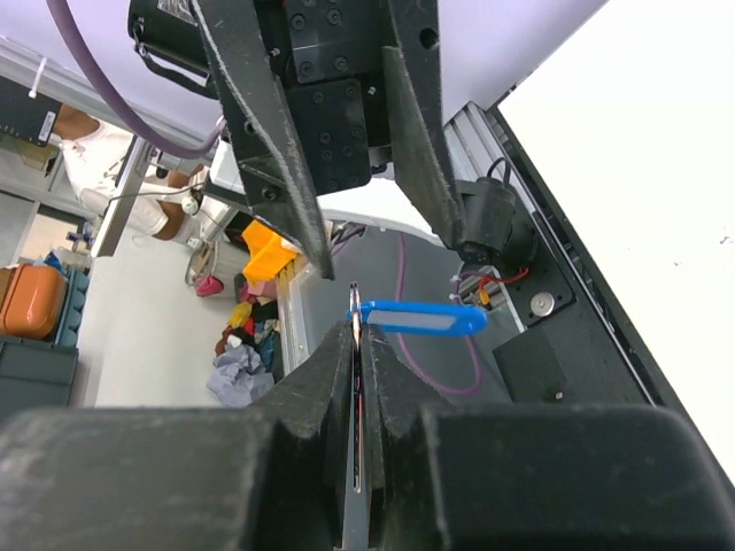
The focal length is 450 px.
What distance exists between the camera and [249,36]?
6.19 inches

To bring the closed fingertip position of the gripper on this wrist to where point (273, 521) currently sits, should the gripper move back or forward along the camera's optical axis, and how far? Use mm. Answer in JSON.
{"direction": "back", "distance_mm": 110}

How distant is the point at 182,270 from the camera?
9.155ft

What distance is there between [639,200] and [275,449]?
1.831 feet

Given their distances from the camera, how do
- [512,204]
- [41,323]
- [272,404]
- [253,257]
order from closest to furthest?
[272,404], [512,204], [253,257], [41,323]

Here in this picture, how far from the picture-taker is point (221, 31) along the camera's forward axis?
15.6 cm

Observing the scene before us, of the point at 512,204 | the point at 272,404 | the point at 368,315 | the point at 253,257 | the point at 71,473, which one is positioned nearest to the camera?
the point at 71,473

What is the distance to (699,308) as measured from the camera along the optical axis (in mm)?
422

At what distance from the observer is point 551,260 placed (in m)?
0.546

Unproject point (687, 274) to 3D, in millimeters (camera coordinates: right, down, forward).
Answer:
(316, 1, 438)

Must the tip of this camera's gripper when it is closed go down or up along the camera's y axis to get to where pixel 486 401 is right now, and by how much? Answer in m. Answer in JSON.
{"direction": "down", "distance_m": 0.140}

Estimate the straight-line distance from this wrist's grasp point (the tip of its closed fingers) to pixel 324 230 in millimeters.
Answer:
36

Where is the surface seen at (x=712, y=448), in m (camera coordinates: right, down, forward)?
(0.299, 0.150, 0.385)

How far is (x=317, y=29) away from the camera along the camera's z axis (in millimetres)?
181

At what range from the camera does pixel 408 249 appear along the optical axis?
755 millimetres

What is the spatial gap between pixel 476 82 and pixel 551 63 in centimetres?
12.0

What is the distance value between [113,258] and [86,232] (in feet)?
1.231

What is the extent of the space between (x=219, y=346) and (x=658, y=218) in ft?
7.840

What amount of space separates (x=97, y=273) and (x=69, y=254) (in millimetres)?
257

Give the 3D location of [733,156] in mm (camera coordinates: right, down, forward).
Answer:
(359, -115, 436)

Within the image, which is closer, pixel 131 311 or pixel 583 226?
pixel 583 226

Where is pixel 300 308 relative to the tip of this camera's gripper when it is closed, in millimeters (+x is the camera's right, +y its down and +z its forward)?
(-134, 54, 807)

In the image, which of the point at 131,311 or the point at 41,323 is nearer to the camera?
the point at 41,323

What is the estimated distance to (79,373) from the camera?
6.787 ft

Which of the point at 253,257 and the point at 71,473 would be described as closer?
the point at 71,473

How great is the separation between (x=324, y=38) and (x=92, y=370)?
2371 millimetres

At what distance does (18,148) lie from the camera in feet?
8.148
